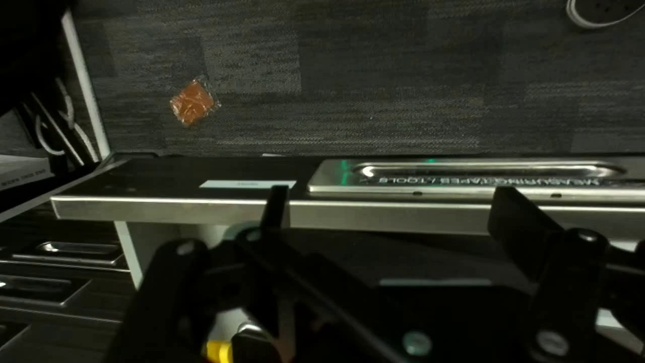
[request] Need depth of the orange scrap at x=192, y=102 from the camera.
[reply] 115.8 centimeters
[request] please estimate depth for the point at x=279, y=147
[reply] 113.6 centimeters
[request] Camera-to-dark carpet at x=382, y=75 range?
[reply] 98.5 centimeters
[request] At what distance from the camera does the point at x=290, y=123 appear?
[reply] 110.0 centimeters
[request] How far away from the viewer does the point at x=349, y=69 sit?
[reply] 99.9 centimeters
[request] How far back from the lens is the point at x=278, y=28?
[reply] 100.7 centimeters
